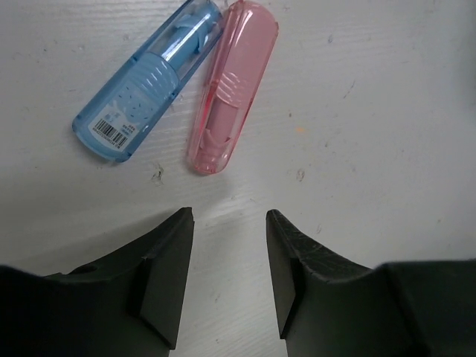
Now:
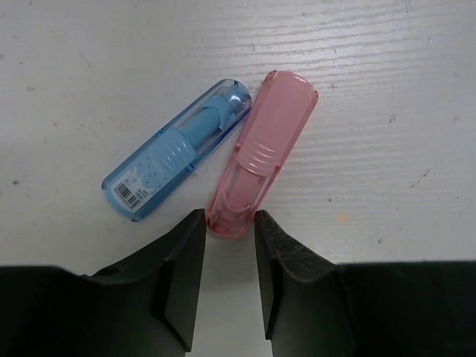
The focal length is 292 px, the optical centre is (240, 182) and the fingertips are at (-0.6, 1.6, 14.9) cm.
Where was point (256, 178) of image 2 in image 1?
[234, 109]
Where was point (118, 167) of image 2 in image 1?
[90, 103]
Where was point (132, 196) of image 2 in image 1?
[117, 134]
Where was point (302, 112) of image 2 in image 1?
[268, 44]
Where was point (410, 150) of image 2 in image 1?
[342, 66]
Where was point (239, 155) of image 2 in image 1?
[218, 89]
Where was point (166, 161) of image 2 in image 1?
[149, 89]
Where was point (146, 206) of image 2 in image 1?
[132, 143]
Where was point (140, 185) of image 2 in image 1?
[125, 120]
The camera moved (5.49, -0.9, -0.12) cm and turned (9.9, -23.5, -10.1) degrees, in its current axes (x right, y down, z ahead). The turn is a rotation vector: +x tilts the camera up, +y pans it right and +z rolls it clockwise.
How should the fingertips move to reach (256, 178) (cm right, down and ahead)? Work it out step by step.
Same point in image 1: (234, 109)
Lens distortion: small
Corrected for the turn = (234, 109) rotated by (-9.9, 23.5, 10.1) degrees = (368, 169)
Disparity in x = 368 - 256 = 112 px
Pixels from centre = 368 - 240 = 128 px
Depth = (focal length × move right - pixels from centre × move ahead) / disparity = (292 × 5.49 - 128 × (-0.12)) / 112 = (1603.08 - (-15.36)) / 112 = 1618.44 / 112 = 14.5 cm
Right of the camera = (x - centre x) × depth / focal length = (256 - 240) × 14.5 / 292 = 0.8 cm
Down from the camera = (y - centre y) × depth / focal length = (178 - 182) × 14.5 / 292 = -0.2 cm
From the fingertips = (right, down, depth) - fingertips = (0.8, -0.2, 14.5) - (-0.6, 1.6, 14.9) = (1.4, -1.8, -0.4) cm
Would closing now pinch that exact spot? maybe
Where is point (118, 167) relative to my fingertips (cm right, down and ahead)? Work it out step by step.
Same point in image 1: (90, 103)
Lens distortion: small
Corrected for the turn = (90, 103) rotated by (-9.9, 23.5, 10.1) degrees = (233, 149)
Disparity in x = 233 - 118 = 115 px
Pixels from centre = 233 - 240 = -7 px
Depth = (focal length × move right - pixels from centre × move ahead) / disparity = (292 × 5.49 - (-7) × (-0.12)) / 115 = (1603.08 - 0.84) / 115 = 1602.24 / 115 = 13.9 cm
Right of the camera = (x - centre x) × depth / focal length = (118 - 240) × 13.9 / 292 = -5.8 cm
Down from the camera = (y - centre y) × depth / focal length = (167 - 182) × 13.9 / 292 = -0.7 cm
From the fingertips = (right, down, depth) - fingertips = (-5.8, -0.7, 13.9) - (-0.6, 1.6, 14.9) = (-5.2, -2.3, -1.0) cm
Would closing now pinch that exact spot? no
